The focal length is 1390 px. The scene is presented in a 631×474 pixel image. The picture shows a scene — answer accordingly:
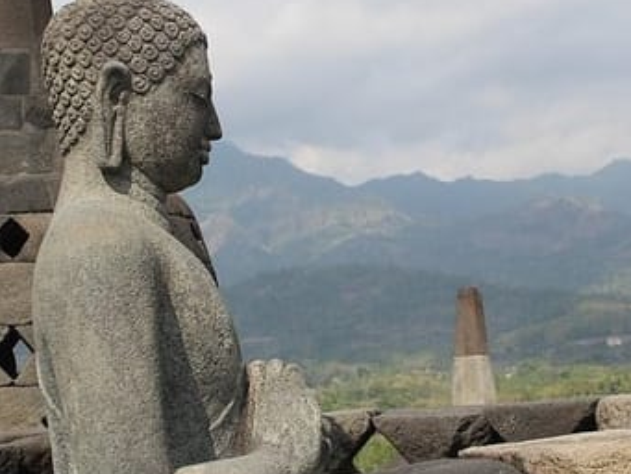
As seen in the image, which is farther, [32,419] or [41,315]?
[32,419]

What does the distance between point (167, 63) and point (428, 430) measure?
7.02 ft

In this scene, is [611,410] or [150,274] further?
[611,410]

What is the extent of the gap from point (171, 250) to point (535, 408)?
221cm

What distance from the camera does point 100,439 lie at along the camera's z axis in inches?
127

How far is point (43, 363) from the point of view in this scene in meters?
3.53

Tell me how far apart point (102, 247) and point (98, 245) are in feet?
0.04

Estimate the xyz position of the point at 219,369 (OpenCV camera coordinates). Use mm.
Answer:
(-246, 338, 3546)

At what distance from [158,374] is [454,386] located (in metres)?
10.5

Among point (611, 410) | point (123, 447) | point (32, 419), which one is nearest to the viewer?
point (123, 447)

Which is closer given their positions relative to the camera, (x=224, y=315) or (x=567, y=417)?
(x=224, y=315)

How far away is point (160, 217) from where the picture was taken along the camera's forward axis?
371 centimetres

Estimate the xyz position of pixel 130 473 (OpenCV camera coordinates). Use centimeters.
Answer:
(-43, 55, 323)

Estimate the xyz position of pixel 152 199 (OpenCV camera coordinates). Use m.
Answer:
(-0.44, -0.10, 3.72)

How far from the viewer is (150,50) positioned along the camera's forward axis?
3648mm

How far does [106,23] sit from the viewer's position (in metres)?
3.65

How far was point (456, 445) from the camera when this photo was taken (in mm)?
5225

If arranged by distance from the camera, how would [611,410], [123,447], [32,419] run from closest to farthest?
1. [123,447]
2. [611,410]
3. [32,419]

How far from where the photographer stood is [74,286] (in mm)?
3290

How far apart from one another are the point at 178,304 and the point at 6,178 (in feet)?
12.0

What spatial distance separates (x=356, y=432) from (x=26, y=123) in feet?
9.98

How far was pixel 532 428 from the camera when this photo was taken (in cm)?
520

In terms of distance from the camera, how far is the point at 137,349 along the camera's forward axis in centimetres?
326
